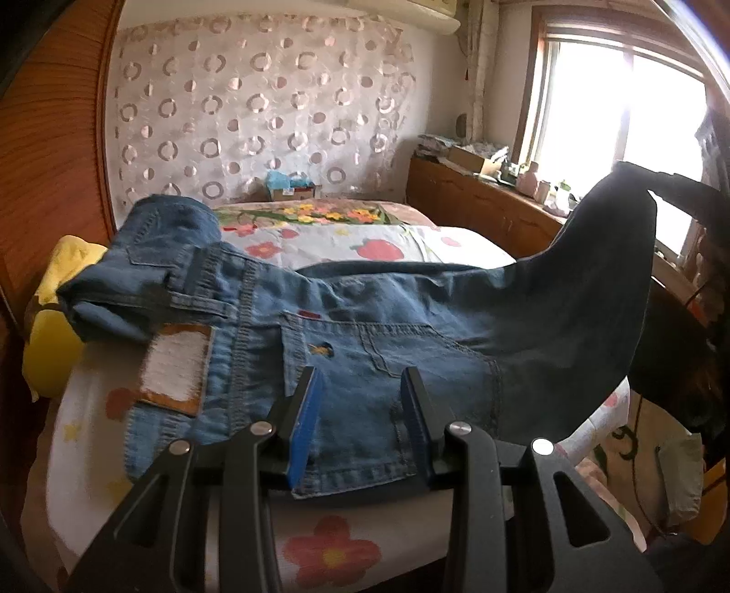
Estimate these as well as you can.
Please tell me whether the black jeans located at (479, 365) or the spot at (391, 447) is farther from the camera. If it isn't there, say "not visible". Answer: not visible
Please compute the straight-line distance between the spot at (317, 287) and the jeans located at (365, 346). Give it in cm. If it isn't there, say "not visible". Answer: 8.1 centimeters
